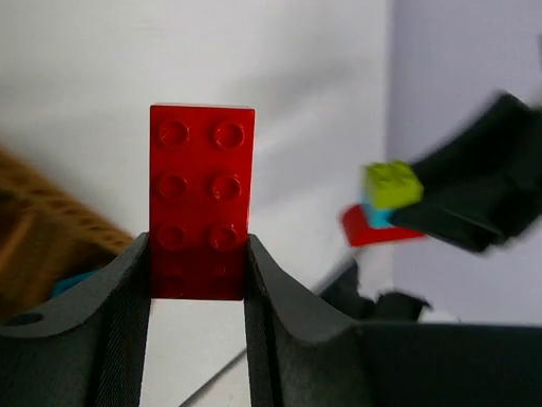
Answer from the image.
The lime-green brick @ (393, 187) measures 39 mm across.
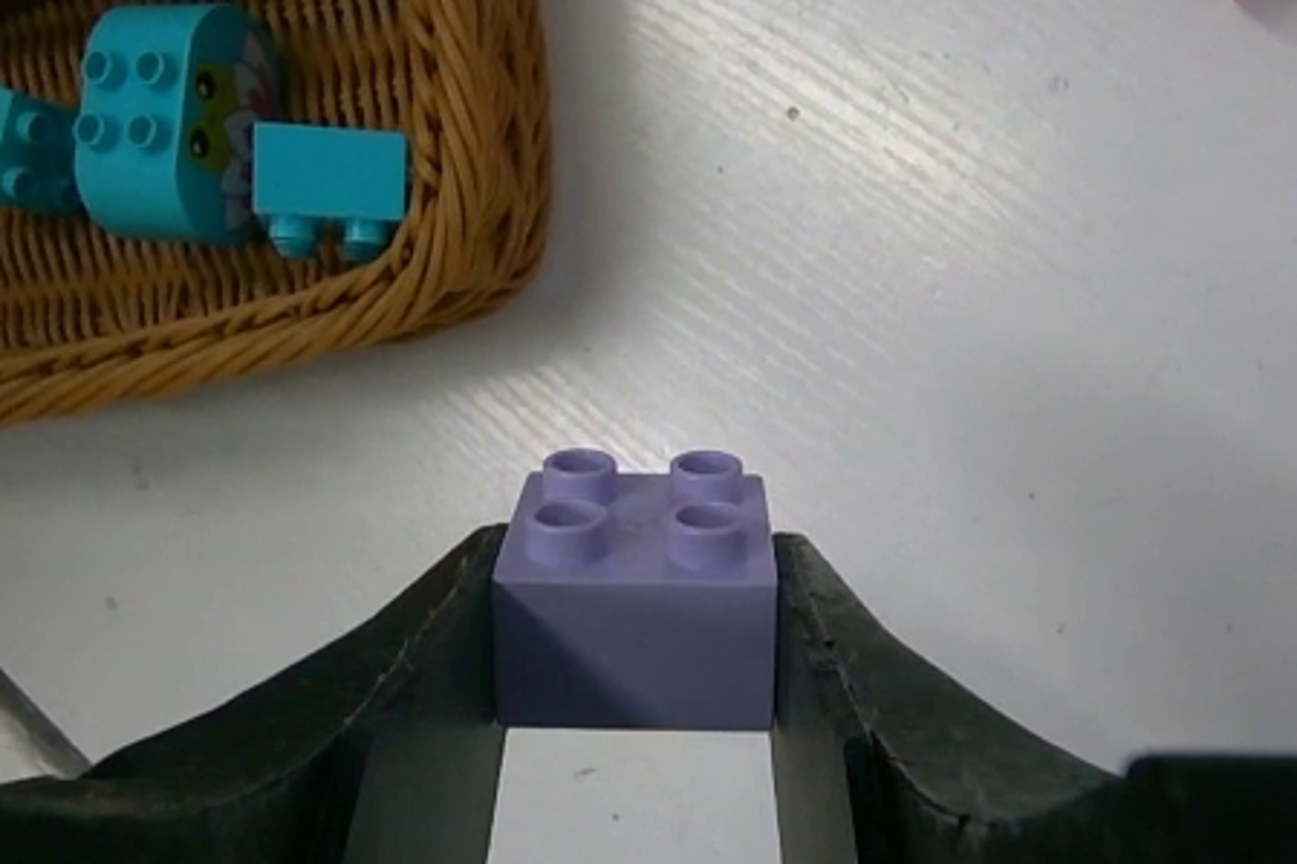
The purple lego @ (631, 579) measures 30 mm across.
